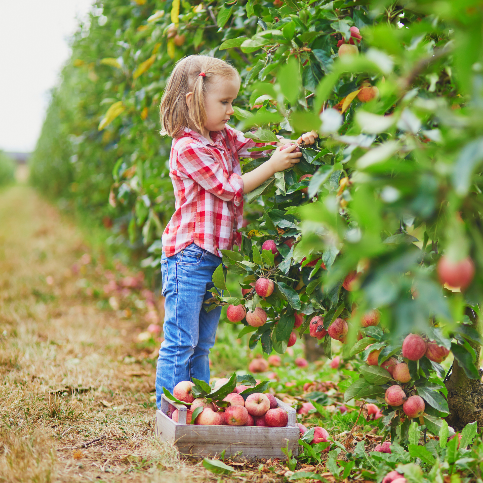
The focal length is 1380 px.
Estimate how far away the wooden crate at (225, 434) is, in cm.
359.1
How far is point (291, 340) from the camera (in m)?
3.751
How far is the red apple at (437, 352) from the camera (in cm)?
339.0
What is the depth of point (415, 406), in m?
3.487
